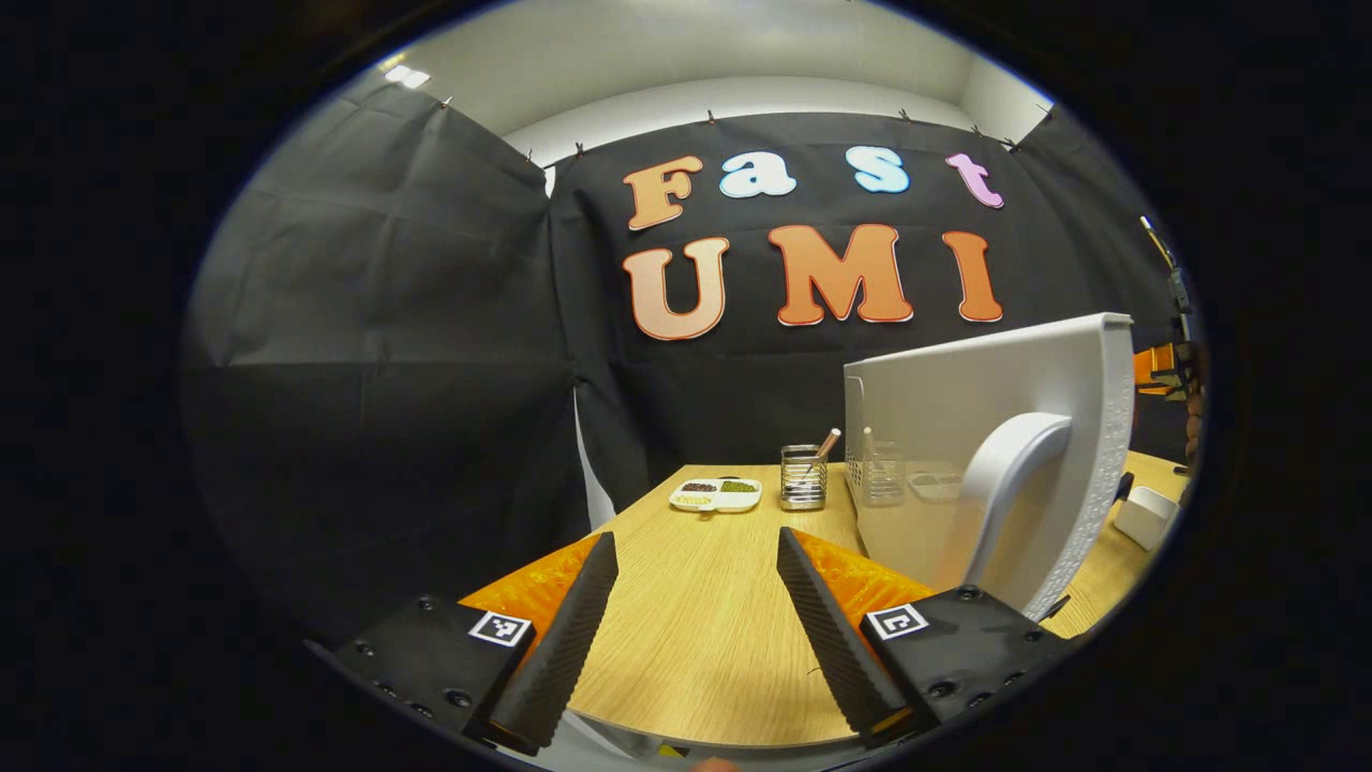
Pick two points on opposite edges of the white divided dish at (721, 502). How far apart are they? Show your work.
True span ~ 16.5 cm
Opposite edges: (670, 495), (760, 495)
Span in pixels = 760 - 670 = 90 px
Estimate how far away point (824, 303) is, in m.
0.83
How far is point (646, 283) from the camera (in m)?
0.97
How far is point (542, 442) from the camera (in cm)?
88.5
